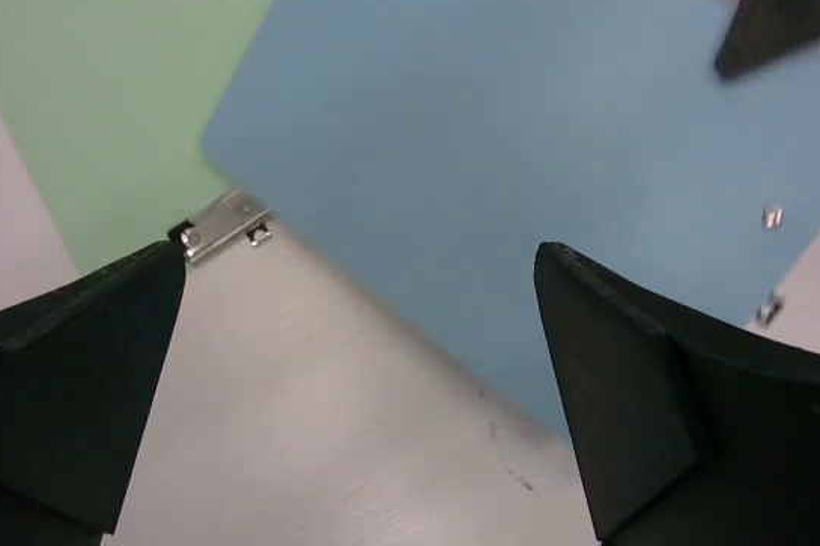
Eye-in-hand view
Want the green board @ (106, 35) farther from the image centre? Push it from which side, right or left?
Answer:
right
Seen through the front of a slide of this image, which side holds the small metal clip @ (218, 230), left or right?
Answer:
left
